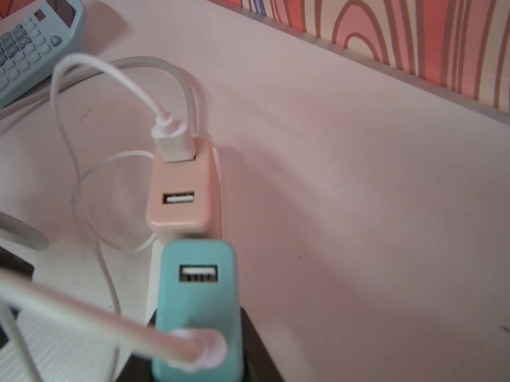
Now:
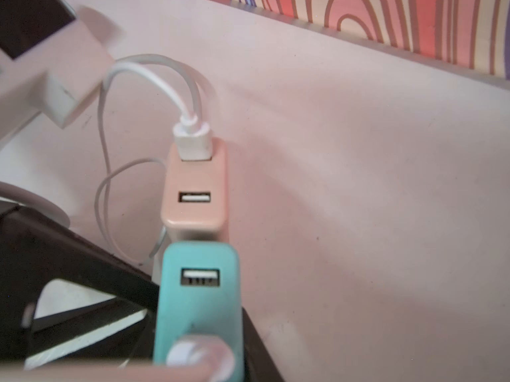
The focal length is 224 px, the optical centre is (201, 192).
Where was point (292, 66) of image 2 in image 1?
[294, 79]
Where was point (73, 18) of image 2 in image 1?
moved
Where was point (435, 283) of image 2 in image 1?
[418, 317]
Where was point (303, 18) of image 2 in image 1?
[312, 33]
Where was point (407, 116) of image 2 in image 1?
[405, 141]
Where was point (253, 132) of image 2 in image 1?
[247, 142]
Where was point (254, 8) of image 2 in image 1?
[263, 18]
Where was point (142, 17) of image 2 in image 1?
[152, 17]
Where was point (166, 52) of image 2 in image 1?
[170, 53]
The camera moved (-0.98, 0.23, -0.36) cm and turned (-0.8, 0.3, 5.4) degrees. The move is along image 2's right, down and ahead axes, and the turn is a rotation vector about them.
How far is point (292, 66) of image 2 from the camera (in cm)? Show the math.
Same point in image 1: (294, 79)
Lens distortion: small, but non-square pixels can throw off triangulation
Depth by eye ≈ 20.9 cm
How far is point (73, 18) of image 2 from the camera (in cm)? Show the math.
Same point in image 1: it moved, so can't triangulate
Depth by eye ≈ 9.4 cm
